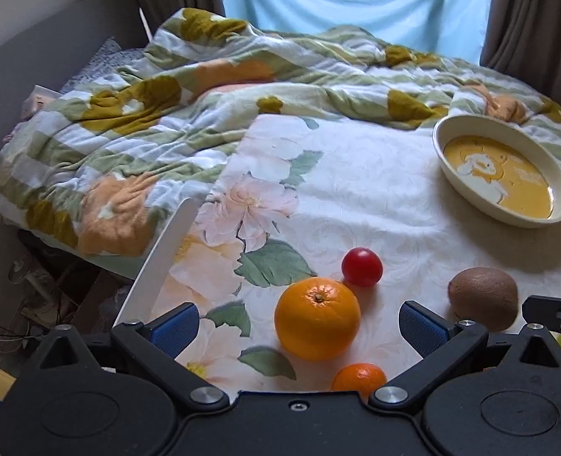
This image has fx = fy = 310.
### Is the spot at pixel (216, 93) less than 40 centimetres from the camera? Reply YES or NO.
NO.

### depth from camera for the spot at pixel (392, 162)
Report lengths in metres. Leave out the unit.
0.334

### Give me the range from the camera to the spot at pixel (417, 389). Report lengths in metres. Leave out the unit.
0.059

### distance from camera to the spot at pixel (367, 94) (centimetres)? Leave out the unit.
71.1

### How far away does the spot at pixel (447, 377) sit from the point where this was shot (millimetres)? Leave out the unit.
65

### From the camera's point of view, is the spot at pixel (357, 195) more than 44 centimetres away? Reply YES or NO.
NO.

